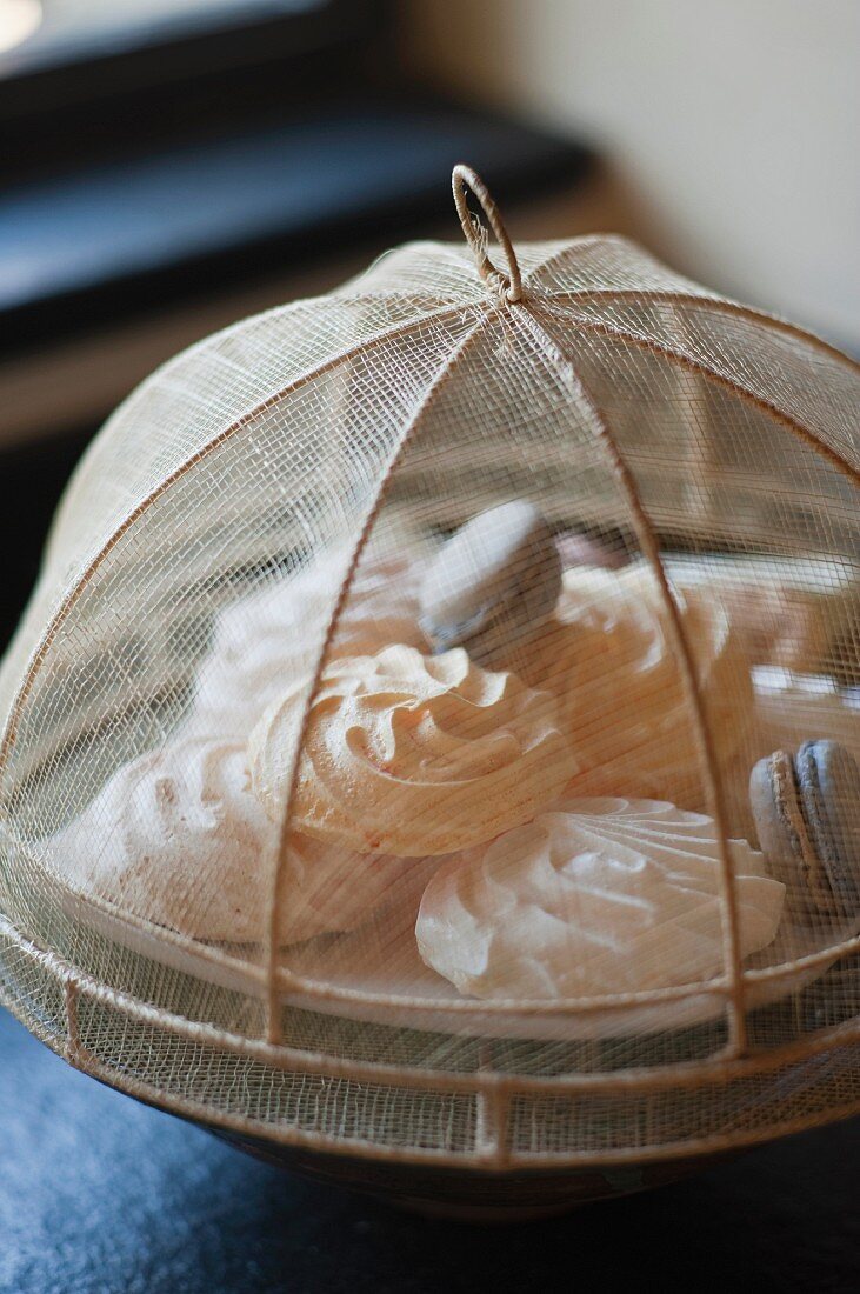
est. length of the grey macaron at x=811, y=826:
4.4 cm
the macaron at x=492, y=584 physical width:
4.5 cm
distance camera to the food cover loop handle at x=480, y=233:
58.0 cm
